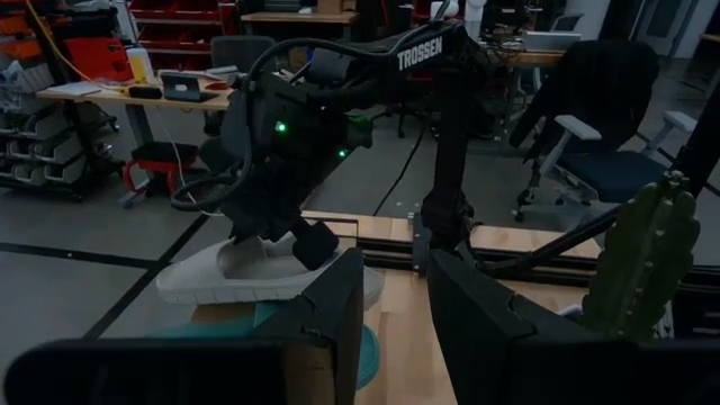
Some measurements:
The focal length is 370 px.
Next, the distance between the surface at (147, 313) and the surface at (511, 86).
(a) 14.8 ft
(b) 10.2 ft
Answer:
b
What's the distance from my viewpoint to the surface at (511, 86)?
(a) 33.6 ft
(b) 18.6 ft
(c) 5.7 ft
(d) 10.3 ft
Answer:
d
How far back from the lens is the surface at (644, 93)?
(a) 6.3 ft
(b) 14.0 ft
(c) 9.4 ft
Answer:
a
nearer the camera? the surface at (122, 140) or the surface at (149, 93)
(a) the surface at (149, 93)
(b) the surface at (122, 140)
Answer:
a
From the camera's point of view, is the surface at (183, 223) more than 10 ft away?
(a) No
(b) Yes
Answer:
a
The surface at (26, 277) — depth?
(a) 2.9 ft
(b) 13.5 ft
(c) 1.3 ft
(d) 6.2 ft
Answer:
d
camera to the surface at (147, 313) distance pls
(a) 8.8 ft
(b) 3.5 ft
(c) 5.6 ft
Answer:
c
